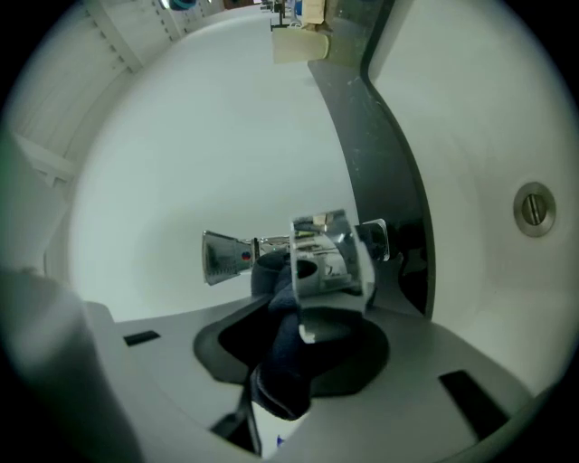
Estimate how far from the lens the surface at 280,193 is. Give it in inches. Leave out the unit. 9.7
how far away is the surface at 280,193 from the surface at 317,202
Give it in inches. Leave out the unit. 2.7
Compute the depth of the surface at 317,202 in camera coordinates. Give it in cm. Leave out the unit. 24.3
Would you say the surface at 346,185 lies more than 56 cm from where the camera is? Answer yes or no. No
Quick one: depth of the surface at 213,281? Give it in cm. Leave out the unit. 12.4
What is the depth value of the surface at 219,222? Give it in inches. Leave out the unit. 9.7
